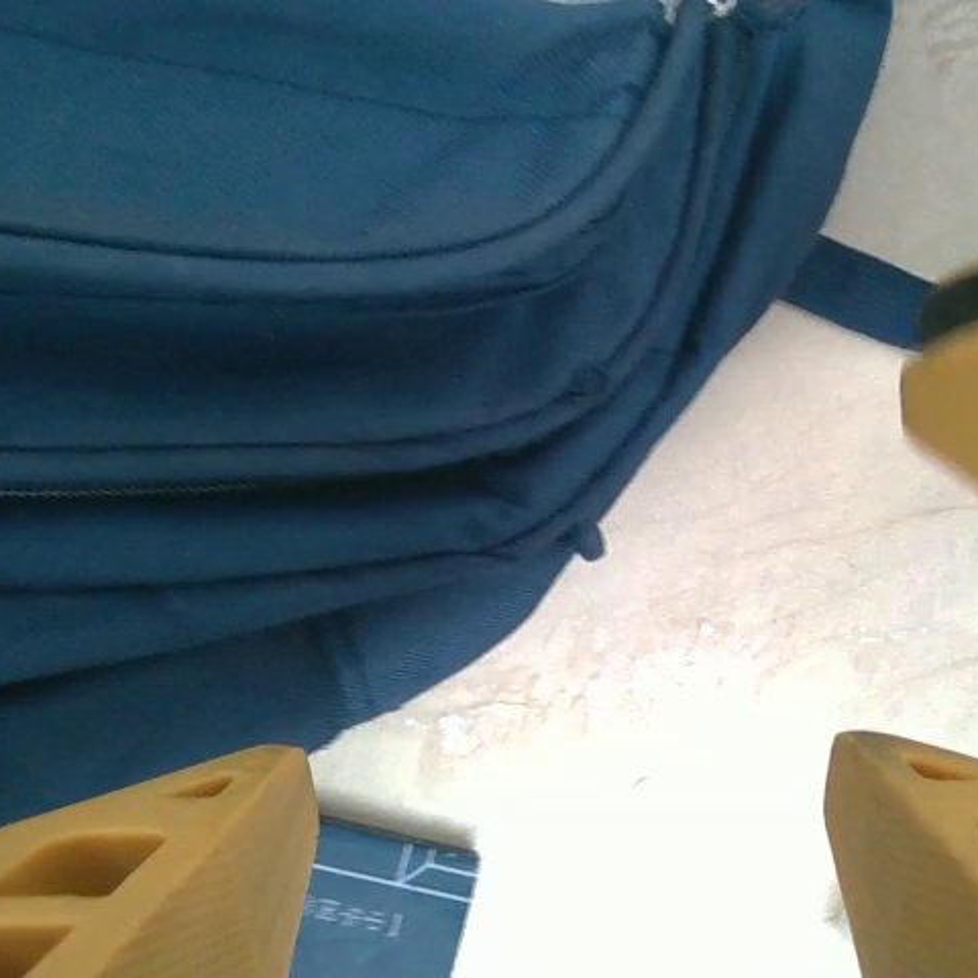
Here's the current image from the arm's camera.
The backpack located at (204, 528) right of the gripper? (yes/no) no
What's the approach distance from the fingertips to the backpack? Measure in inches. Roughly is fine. 3 in
